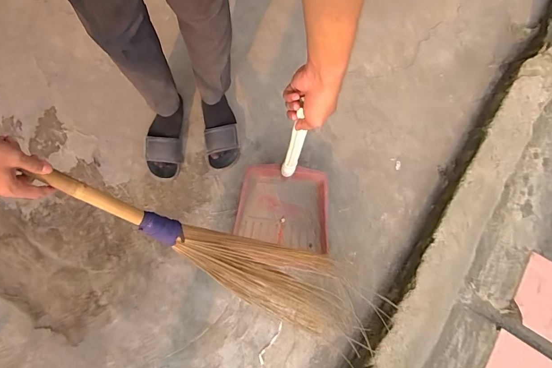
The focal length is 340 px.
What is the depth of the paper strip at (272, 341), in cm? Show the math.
Endpoints: (281, 322), (259, 365)
Real size: about 12.7 cm
Size in the image = sqrt((281 - 259)^2 + (365 - 322)^2) = 48 px
Depth = focal length * real size / size in the image = 340 * 12.7 / 48 = 90.0 cm
